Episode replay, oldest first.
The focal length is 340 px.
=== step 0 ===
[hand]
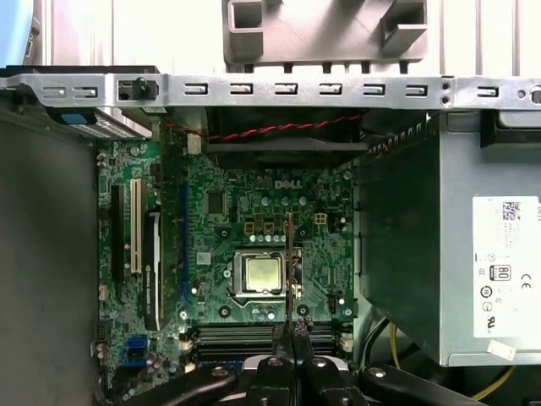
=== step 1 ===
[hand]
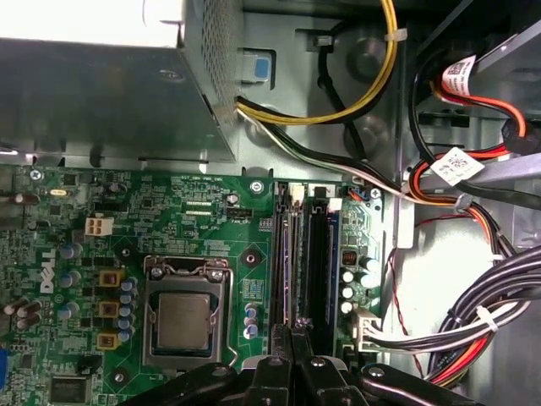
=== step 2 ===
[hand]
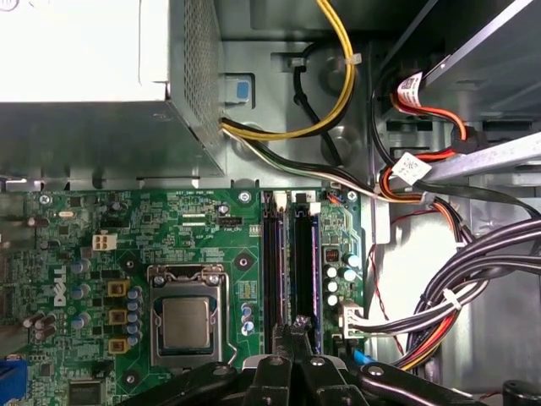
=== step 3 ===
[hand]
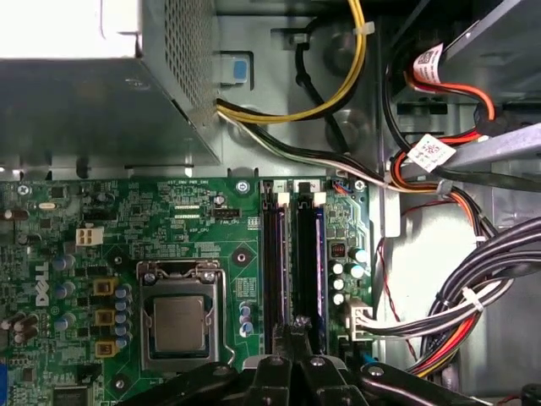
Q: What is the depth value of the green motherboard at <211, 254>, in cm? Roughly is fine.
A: Looking through the camera, the green motherboard at <211, 254> is about 21 cm away.
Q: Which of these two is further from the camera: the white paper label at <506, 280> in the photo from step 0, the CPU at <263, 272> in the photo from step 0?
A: Of the white paper label at <506, 280> in the photo from step 0 and the CPU at <263, 272> in the photo from step 0, the more distant from the viewpoint is the CPU.
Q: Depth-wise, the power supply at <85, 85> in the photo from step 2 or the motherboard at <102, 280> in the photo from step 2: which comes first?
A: Between the power supply at <85, 85> in the photo from step 2 and the motherboard at <102, 280> in the photo from step 2, the lens is nearest to the power supply.
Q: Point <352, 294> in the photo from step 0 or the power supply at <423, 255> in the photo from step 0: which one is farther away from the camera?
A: Of point <352, 294> in the photo from step 0 and the power supply at <423, 255> in the photo from step 0, the more remote from the camera is point <352, 294> in the photo from step 0.
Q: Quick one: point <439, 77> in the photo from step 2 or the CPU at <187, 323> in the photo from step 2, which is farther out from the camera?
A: Of the CPU at <187, 323> in the photo from step 2 and point <439, 77> in the photo from step 2, the one with the larger depth is the CPU at <187, 323> in the photo from step 2.
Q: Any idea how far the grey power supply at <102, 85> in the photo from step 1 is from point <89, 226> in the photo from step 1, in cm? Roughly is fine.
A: The straight-line distance between the grey power supply at <102, 85> in the photo from step 1 and point <89, 226> in the photo from step 1 is 13 cm.
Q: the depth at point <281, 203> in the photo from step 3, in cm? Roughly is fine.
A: Relative to the camera, point <281, 203> in the photo from step 3 sits at a depth of 19 cm.
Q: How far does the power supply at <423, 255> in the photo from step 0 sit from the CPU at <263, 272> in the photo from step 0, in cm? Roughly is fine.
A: The actual distance between the CPU at <263, 272> in the photo from step 0 and the power supply at <423, 255> in the photo from step 0 is close to 15 cm.
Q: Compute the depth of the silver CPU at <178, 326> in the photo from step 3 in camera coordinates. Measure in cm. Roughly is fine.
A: The silver CPU at <178, 326> in the photo from step 3 is at a depth of 20 cm.
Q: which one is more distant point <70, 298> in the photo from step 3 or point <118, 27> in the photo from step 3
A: Depth comparison of point <70, 298> in the photo from step 3 and point <118, 27> in the photo from step 3: the farther is point <70, 298> in the photo from step 3.
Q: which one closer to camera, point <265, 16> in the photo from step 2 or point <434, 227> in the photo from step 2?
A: Of point <265, 16> in the photo from step 2 and point <434, 227> in the photo from step 2, nearest the camera position is point <265, 16> in the photo from step 2.
